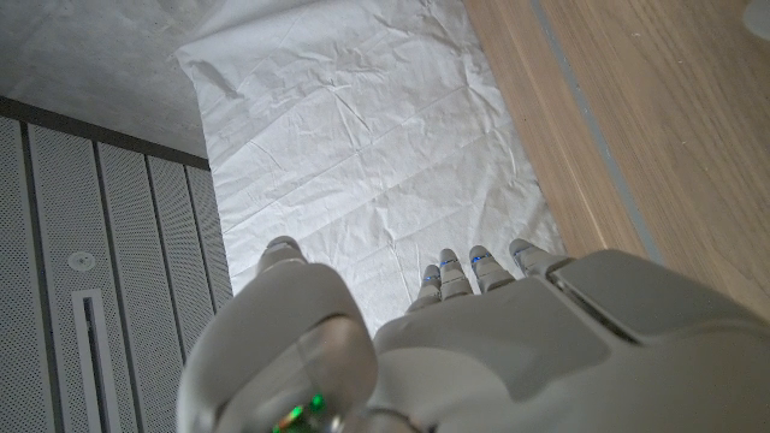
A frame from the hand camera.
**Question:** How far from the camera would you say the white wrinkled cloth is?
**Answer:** 65 centimeters

